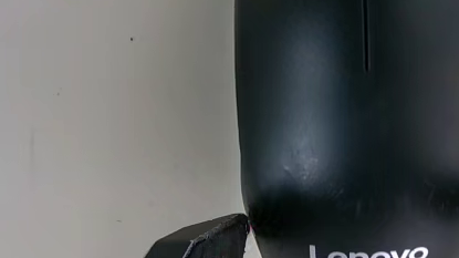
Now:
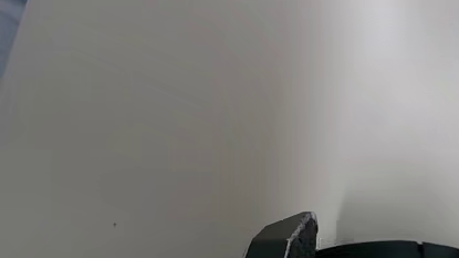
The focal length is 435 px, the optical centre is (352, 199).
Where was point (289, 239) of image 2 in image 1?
on the gripper
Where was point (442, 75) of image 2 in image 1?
out of view
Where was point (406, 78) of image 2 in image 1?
out of view
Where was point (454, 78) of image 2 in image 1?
out of view
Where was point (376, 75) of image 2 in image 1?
out of view
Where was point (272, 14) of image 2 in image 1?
out of view
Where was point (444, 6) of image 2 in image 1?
out of view
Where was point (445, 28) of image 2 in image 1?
out of view
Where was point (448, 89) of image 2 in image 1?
out of view
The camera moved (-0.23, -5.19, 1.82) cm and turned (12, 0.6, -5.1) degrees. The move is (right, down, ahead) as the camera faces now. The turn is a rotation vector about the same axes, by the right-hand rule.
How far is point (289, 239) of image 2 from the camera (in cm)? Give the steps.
Match in image 1: it moves with the camera, so can't triangulate
Estimated depth ≈ 7.5 cm
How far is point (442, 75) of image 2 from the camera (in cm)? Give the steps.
Match in image 1: out of view, so can't triangulate
Estimated depth ≈ 11.6 cm
